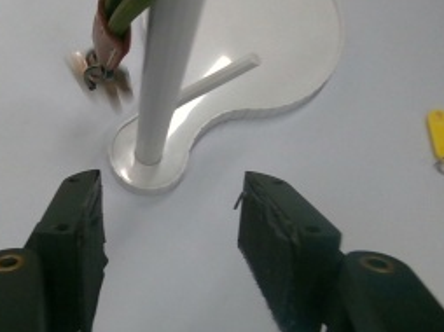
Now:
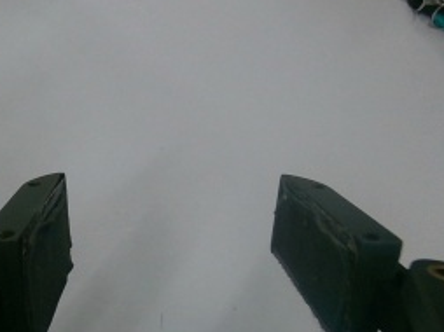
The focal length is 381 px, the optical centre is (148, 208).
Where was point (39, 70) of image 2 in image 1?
[196, 285]
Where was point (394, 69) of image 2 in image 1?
out of view
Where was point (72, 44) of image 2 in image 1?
[216, 259]
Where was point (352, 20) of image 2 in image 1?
[419, 210]
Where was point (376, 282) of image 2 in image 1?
on the gripper
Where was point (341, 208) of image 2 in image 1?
on the gripper
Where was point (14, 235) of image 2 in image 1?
on the gripper
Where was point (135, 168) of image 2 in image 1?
out of view
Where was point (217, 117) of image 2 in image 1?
hidden
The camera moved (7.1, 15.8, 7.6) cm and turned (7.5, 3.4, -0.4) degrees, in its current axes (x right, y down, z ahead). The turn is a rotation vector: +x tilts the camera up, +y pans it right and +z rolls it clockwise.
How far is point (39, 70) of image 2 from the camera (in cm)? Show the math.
Match in image 1: (196, 285)
Lens distortion: small
With the camera's turn undone = (196, 285) rotated by (-7.5, -3.4, 0.4) degrees = (174, 338)
Parallax in y = 338 - 70 = 268 px
Pixels from centre = 338 - 208 = 130 px
Depth = (focal length * move down - pixels from centre * move ahead) / parallax = (381 * 15.8 - 130 * 7.6) / 268 = (6019.8 - 988) / 268 = 5031.8 / 268 = 18.8 cm
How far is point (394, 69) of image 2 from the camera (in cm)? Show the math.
Match in image 1: out of view, so can't triangulate
Estimated depth: about 22.0 cm
